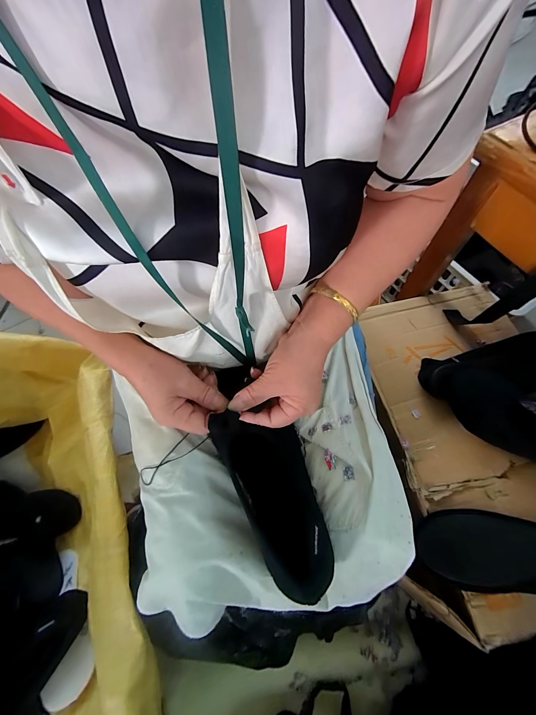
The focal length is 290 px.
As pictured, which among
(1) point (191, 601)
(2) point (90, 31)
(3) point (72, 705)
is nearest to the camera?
(2) point (90, 31)

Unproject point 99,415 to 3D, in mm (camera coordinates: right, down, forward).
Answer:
(-338, 116, 586)

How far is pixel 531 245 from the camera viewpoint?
0.40m

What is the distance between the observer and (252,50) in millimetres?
126

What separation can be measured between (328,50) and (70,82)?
0.12 m

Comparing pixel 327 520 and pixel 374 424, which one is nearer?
pixel 327 520

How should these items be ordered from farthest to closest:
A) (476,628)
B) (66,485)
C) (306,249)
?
(66,485) > (476,628) > (306,249)

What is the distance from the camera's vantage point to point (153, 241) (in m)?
0.19

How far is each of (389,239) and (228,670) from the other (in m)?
0.85

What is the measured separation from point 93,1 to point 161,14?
2.4 centimetres

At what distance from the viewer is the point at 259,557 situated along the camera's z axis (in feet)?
1.04

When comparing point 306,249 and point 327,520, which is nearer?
point 306,249

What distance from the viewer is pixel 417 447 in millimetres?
510

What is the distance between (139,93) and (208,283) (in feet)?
0.39

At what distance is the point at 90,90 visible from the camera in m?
0.13

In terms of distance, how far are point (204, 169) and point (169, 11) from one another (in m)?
0.06

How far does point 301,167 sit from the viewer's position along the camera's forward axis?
162mm

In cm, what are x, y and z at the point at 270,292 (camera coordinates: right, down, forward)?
(0.2, -5.4, 24.4)

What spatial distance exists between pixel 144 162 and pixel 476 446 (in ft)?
1.91

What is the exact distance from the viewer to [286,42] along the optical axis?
0.12m

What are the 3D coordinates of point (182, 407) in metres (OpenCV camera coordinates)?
(-0.092, 0.054, 0.315)

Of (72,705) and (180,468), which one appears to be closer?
(180,468)

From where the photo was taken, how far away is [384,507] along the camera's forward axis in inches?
12.25
